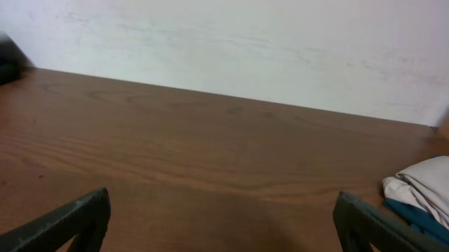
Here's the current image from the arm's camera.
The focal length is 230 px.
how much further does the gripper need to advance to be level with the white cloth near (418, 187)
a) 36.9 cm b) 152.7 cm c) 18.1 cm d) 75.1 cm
c)
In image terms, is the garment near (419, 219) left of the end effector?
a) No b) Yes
a)
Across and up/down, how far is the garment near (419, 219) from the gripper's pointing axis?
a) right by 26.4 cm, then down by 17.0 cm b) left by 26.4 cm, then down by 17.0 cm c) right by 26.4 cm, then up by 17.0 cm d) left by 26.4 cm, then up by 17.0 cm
a)
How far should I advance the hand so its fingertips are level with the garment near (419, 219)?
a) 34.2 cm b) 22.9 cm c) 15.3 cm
c)
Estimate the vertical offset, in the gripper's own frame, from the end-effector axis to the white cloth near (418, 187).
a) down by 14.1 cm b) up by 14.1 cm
a)
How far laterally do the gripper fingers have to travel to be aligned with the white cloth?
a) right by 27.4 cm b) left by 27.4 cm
a)
